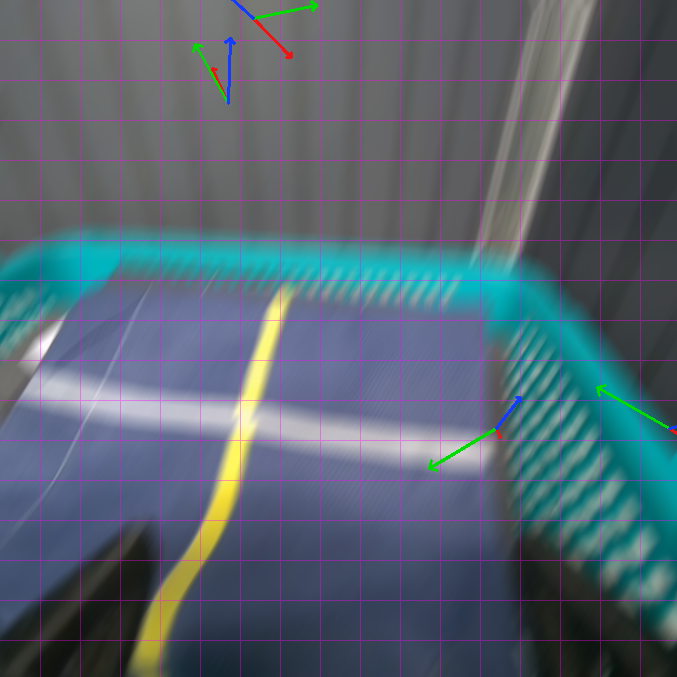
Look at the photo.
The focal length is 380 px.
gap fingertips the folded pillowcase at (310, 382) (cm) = 9.3
